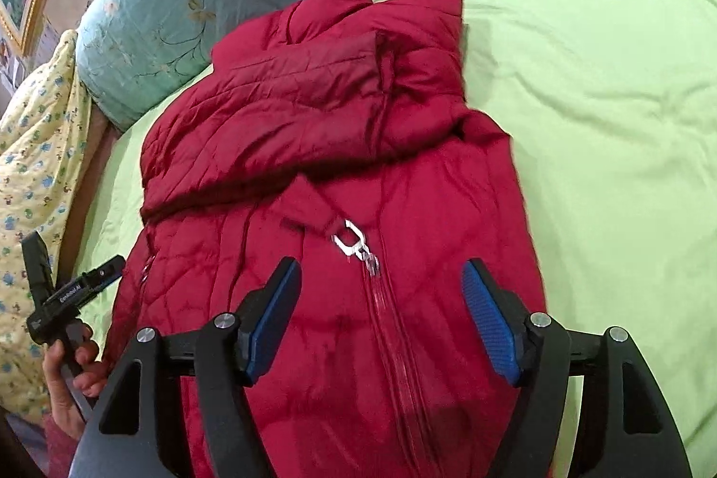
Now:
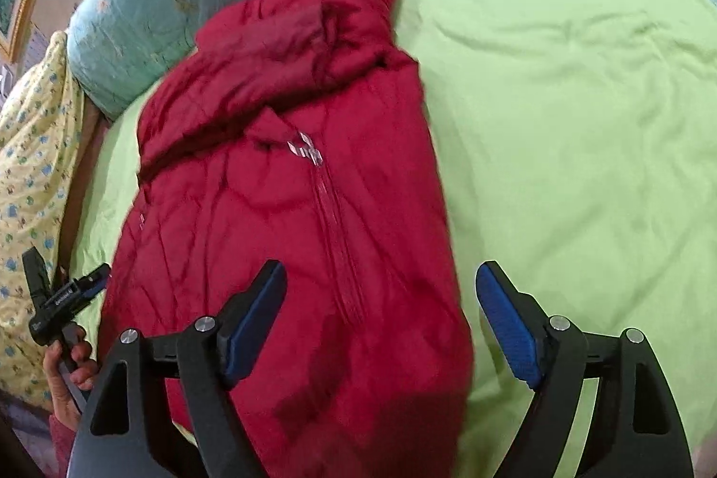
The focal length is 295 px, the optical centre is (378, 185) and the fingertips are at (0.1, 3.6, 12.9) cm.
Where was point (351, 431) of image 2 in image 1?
out of view
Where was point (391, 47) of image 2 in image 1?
[466, 104]
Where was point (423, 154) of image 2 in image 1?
[529, 284]
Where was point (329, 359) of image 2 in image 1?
out of view
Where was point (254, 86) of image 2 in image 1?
[281, 140]
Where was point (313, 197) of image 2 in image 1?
[369, 317]
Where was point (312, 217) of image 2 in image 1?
[369, 344]
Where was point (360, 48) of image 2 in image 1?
[427, 102]
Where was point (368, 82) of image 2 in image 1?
[442, 157]
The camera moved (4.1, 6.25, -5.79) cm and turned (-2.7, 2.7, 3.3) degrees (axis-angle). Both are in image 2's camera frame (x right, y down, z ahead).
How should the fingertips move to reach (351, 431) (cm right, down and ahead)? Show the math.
Match in image 1: out of view, so can't triangulate
Estimated depth ≈ 11.9 cm
Right of the camera ≈ -1.5 cm
Down from the camera ≈ 13.6 cm
From the fingertips = (right, down, depth) - fingertips = (-1.5, 13.6, 11.9) - (0.1, 3.6, 12.9) = (-1.6, 10.0, -1.0) cm
Between the fingers? no
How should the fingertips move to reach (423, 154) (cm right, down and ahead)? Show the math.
Match in image 1: (529, 284)
Lens distortion: too large to triangulate
Estimated depth ≈ 18.0 cm
Right of the camera = (x - centre x) · depth / focal length = (423 - 378) · 18.0 / 295 = 2.7 cm
Down from the camera = (y - centre y) · depth / focal length = (154 - 185) · 18.0 / 295 = -1.9 cm
From the fingertips = (right, down, depth) - fingertips = (2.7, -1.9, 18.0) - (0.1, 3.6, 12.9) = (2.6, -5.5, 5.1) cm
Between the fingers? no
